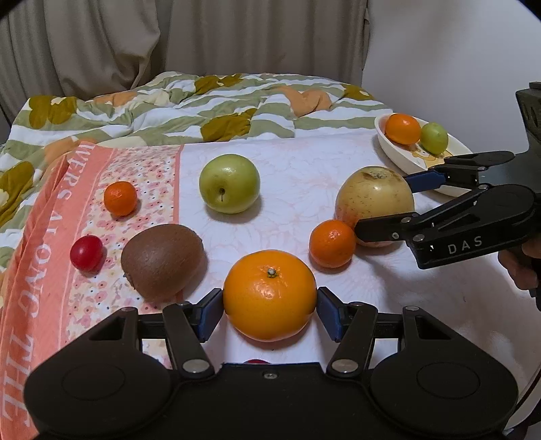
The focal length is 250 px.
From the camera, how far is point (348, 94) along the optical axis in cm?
94.4

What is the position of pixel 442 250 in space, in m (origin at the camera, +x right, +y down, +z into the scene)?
(0.091, 0.008, 0.112)

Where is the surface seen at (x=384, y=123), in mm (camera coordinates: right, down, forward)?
(179, -176, 338)

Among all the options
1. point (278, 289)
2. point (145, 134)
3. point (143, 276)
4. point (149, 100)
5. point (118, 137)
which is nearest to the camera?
point (278, 289)

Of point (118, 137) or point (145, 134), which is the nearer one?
point (145, 134)

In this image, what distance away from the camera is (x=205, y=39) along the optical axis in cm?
98.8

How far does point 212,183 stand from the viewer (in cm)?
20.2

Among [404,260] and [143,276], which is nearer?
[143,276]

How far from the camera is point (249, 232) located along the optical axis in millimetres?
220

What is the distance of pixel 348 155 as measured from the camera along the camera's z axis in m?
0.310

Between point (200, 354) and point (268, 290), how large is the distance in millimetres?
65

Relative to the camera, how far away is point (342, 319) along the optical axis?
0.106m

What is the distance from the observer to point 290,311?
0.425 ft

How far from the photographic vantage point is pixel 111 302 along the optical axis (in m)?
0.168

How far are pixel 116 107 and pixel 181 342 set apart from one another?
3.291 ft

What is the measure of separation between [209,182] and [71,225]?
0.557ft

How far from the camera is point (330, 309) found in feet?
0.387

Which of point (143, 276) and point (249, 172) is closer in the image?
point (143, 276)

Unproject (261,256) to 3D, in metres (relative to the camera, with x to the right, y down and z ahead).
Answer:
(-0.005, 0.012, 0.147)

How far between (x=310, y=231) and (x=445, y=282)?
14.2cm

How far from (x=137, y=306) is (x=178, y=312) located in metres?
0.097

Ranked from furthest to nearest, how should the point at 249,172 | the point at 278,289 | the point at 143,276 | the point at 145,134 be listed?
the point at 145,134 > the point at 249,172 > the point at 143,276 > the point at 278,289

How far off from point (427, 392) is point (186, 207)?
0.235 m
